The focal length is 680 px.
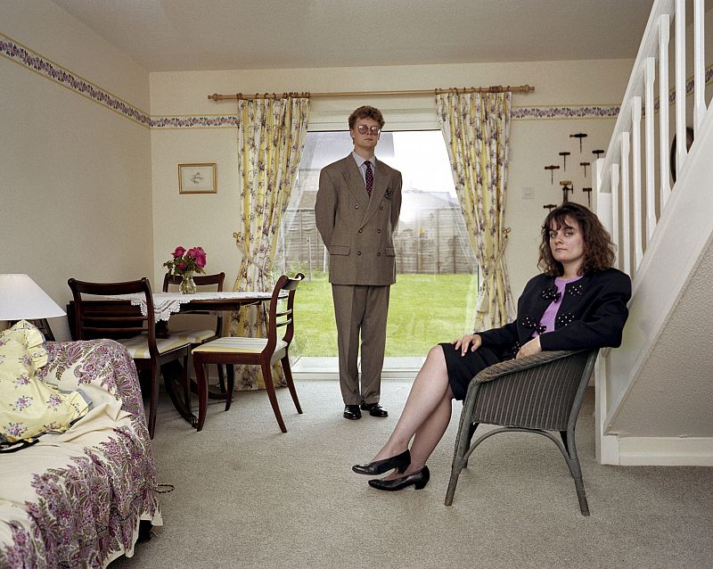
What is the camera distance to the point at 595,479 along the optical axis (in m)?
2.85

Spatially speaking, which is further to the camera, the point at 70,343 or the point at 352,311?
the point at 352,311

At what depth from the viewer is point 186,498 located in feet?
8.76

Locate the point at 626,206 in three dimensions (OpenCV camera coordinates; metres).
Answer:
(1.19, -0.34, 2.97)

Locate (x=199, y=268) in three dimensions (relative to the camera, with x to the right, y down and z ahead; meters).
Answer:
(-0.99, -0.10, 4.27)

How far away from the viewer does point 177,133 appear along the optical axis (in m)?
5.44

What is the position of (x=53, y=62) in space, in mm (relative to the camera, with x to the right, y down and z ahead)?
(-1783, -1301, 3973)

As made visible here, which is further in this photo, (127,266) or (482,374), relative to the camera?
(127,266)

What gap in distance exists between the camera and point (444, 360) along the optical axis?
106 inches

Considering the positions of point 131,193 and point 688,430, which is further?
point 131,193

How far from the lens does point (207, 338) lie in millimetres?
4441

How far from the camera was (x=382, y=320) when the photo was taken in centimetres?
416

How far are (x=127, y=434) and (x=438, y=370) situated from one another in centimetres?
118

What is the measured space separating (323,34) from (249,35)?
50cm

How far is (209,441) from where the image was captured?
11.7ft

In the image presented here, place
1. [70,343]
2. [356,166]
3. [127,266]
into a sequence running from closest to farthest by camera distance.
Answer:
1. [70,343]
2. [356,166]
3. [127,266]

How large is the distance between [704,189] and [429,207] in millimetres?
3425

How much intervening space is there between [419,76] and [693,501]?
3782 mm

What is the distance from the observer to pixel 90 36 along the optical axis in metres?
4.44

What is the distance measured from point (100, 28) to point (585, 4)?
3100mm

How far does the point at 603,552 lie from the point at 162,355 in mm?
2489

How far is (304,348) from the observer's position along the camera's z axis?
552 cm

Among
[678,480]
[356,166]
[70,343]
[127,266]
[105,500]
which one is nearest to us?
[105,500]
